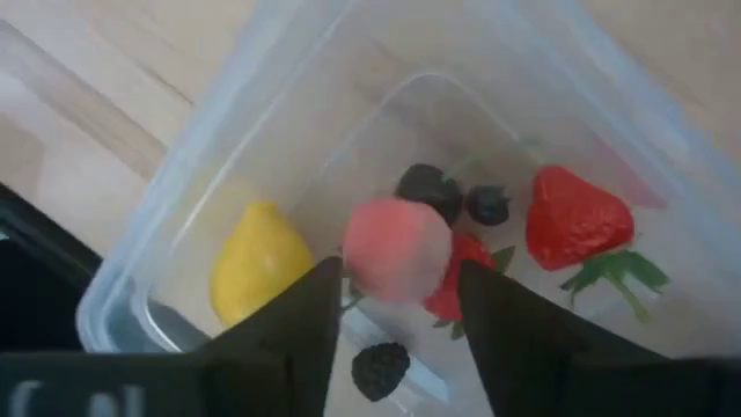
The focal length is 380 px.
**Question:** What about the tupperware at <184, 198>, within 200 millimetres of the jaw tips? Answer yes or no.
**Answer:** Yes

